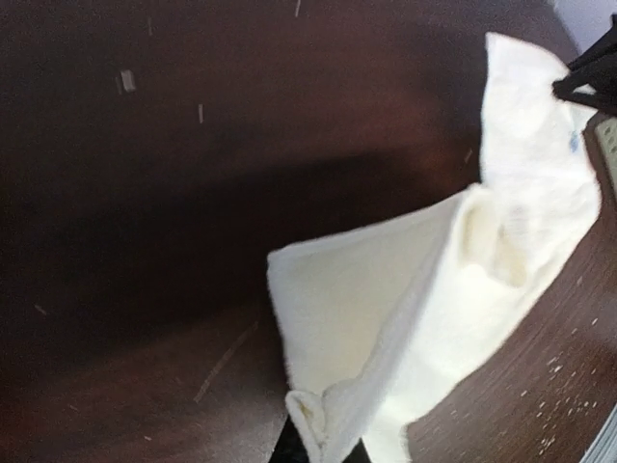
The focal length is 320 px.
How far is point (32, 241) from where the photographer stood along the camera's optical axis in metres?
0.14

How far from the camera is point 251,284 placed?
0.18 m

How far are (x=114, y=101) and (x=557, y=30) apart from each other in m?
0.77

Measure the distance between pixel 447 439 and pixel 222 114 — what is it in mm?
289

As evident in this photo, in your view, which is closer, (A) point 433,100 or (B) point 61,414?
(B) point 61,414

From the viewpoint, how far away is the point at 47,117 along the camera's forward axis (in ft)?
0.51

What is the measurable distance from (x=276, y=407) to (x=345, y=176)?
15.5cm

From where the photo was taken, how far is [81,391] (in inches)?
5.54

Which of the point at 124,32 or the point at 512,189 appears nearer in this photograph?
the point at 124,32

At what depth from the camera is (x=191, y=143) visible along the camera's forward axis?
0.19 m

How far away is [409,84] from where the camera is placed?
25.2 cm

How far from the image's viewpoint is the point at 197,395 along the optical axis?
16.3cm

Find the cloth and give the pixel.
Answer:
(434, 289)

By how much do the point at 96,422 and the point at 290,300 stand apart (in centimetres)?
14.2

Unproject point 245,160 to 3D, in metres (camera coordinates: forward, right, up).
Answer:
(0.195, -0.045, 0.050)

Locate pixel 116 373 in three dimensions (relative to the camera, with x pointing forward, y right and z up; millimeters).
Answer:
(150, -114, -75)

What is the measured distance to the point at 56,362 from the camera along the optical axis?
0.14 metres

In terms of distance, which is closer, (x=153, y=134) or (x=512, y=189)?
(x=153, y=134)
